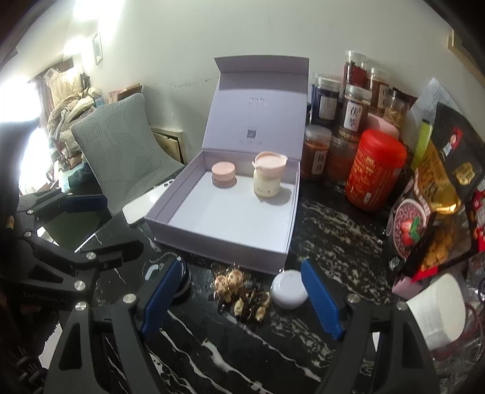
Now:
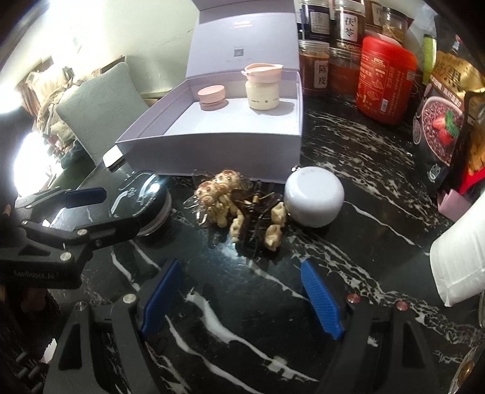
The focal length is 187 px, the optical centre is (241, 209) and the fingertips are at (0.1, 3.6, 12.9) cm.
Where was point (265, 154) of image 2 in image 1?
[262, 258]
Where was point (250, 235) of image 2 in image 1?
[247, 315]
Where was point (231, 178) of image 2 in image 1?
[238, 278]
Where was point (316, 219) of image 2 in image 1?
[289, 307]
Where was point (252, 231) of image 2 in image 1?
[248, 312]
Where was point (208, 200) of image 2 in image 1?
[222, 290]
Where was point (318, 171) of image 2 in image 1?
[295, 276]
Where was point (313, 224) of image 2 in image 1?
[287, 308]
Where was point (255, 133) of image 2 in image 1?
[254, 247]
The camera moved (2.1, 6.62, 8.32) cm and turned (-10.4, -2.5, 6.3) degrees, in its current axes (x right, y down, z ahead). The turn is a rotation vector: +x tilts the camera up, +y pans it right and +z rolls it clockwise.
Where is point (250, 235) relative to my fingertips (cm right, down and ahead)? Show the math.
Match in image 1: (247, 315)
Lens distortion: too large to triangulate
Depth ≈ 13.5 cm
Right of the camera = (x - centre x) · depth / focal length = (250 - 241) · 13.5 / 187 = 0.6 cm
Down from the camera = (y - centre y) · depth / focal length = (235 - 209) · 13.5 / 187 = 1.9 cm
From the fingertips = (right, down, depth) - fingertips = (0.6, 1.9, 13.5) - (0.1, 3.6, 12.9) = (0.5, -1.7, 0.6) cm
Between the fingers? maybe
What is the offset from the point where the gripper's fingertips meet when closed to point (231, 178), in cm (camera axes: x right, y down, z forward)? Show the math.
Match in image 1: (238, 278)
Lens distortion: too large to triangulate
Depth ≈ 14.3 cm
Right of the camera = (x - centre x) · depth / focal length = (231 - 241) · 14.3 / 187 = -0.8 cm
Down from the camera = (y - centre y) · depth / focal length = (178 - 209) · 14.3 / 187 = -2.4 cm
From the fingertips = (right, down, depth) - fingertips = (-0.8, -2.4, 14.3) - (0.1, 3.6, 12.9) = (-0.9, -6.0, 1.4) cm
Between the fingers? no
